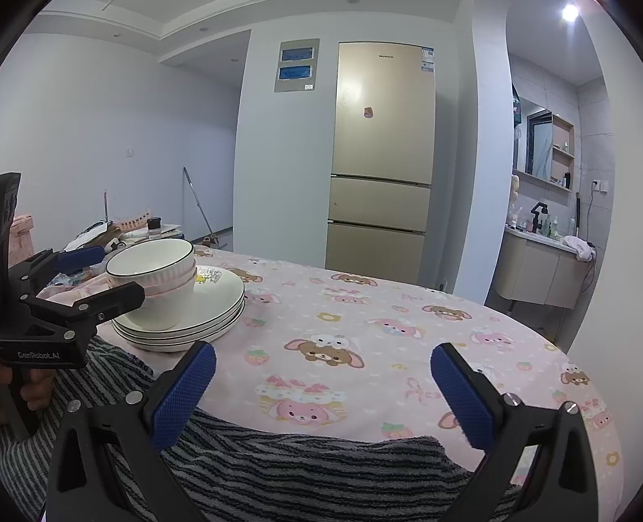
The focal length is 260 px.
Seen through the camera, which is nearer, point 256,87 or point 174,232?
point 174,232

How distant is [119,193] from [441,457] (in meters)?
2.936

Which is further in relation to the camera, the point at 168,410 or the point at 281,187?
the point at 281,187

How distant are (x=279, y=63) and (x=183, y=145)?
5.815 ft

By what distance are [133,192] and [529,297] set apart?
3.610 metres

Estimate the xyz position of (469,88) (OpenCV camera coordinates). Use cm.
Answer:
(91.7, -108.3, 111.0)

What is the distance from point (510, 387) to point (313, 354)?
10.43 inches

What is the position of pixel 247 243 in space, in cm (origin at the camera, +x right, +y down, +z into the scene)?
(-63.9, -15.6, 213.6)

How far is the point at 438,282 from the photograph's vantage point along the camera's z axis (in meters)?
1.735

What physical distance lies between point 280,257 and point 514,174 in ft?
6.478

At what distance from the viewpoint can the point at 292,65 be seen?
1.571 m

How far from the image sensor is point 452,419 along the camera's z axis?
0.641 ft

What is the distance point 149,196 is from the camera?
235.8cm

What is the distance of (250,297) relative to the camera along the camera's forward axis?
1.408ft

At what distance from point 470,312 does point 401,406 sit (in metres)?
0.304

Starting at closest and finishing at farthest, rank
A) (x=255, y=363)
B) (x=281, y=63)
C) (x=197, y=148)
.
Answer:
1. (x=255, y=363)
2. (x=281, y=63)
3. (x=197, y=148)

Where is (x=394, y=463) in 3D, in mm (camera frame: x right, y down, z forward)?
(44, 123, 113)

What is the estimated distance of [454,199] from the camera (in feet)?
5.078

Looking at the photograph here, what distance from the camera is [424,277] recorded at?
6.055 ft

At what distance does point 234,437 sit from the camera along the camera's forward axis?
0.153 metres

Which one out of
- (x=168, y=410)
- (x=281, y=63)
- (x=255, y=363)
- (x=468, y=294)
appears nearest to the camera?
(x=168, y=410)

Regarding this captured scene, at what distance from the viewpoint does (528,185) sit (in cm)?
136.7
